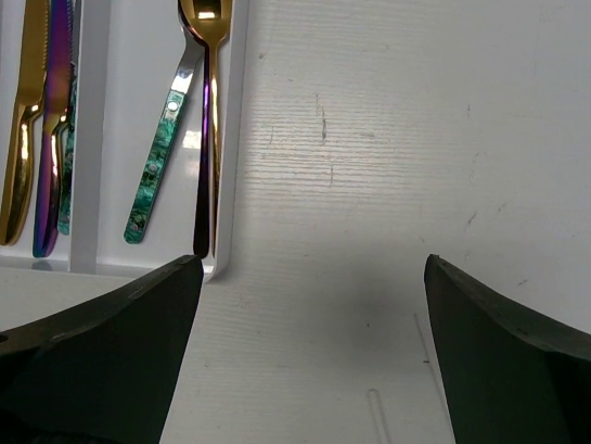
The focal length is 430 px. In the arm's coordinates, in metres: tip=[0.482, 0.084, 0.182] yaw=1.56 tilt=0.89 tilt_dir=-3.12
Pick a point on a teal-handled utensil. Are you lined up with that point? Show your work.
Teal-handled utensil: at (157, 165)
Where the gripper would land if it went straight down: (330, 242)
Offset right in the image ≈ -0.124 m
Offset up in the image ≈ 0.055 m
Image right, in the arm's axes = (cos(yaw), sin(yaw)) = (cos(1.56), sin(1.56)) = (0.011, 1.000)
Image up, in the arm's axes = (-sin(yaw), cos(yaw)) = (-1.000, 0.011)
Move = offset right × image right + offset up × image up = -0.124 × (0.011, 1.000) + 0.055 × (-1.000, 0.011) = (-0.056, -0.123) m
Goal = tip + move = (0.482, 0.084) + (-0.056, -0.123) = (0.426, -0.039) m
Distance to move = √((-0.056)² + (-0.123)²) = 0.135 m
Lined up (within 0.02 m)? 0.135 ≥ 0.02, so no
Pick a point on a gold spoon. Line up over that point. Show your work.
Gold spoon: at (205, 3)
Where the gripper would land if it went straight down: (330, 242)
Offset right in the image ≈ -0.085 m
Offset up in the image ≈ 0.161 m
Image right, in the arm's axes = (cos(yaw), sin(yaw)) = (cos(1.56), sin(1.56)) = (0.011, 1.000)
Image up, in the arm's axes = (-sin(yaw), cos(yaw)) = (-1.000, 0.011)
Move = offset right × image right + offset up × image up = -0.085 × (0.011, 1.000) + 0.161 × (-1.000, 0.011) = (-0.162, -0.083) m
Goal = tip + move = (0.482, 0.084) + (-0.162, -0.083) = (0.320, 0.001) m
Distance to move = √((-0.162)² + (-0.083)²) = 0.182 m
Lined up before the move (within 0.02 m)? 0.182 ≥ 0.02, so no
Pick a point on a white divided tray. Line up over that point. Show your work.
White divided tray: at (97, 115)
Where the gripper would land if it went straight down: (330, 242)
Offset right in the image ≈ -0.170 m
Offset up in the image ≈ 0.090 m
Image right, in the arm's axes = (cos(yaw), sin(yaw)) = (cos(1.56), sin(1.56)) = (0.011, 1.000)
Image up, in the arm's axes = (-sin(yaw), cos(yaw)) = (-1.000, 0.011)
Move = offset right × image right + offset up × image up = -0.170 × (0.011, 1.000) + 0.090 × (-1.000, 0.011) = (-0.092, -0.169) m
Goal = tip + move = (0.482, 0.084) + (-0.092, -0.169) = (0.390, -0.085) m
Distance to move = √((-0.092)² + (-0.169)²) = 0.192 m
Lined up before the move (within 0.02 m)? 0.192 ≥ 0.02, so no
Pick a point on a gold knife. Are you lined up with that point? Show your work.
Gold knife: at (25, 115)
Where the gripper would land if it went straight down: (330, 242)
Offset right in the image ≈ -0.224 m
Offset up in the image ≈ 0.091 m
Image right, in the arm's axes = (cos(yaw), sin(yaw)) = (cos(1.56), sin(1.56)) = (0.011, 1.000)
Image up, in the arm's axes = (-sin(yaw), cos(yaw)) = (-1.000, 0.011)
Move = offset right × image right + offset up × image up = -0.224 × (0.011, 1.000) + 0.091 × (-1.000, 0.011) = (-0.093, -0.223) m
Goal = tip + move = (0.482, 0.084) + (-0.093, -0.223) = (0.389, -0.139) m
Distance to move = √((-0.093)² + (-0.223)²) = 0.242 m
Lined up (within 0.02 m)? 0.242 ≥ 0.02, so no
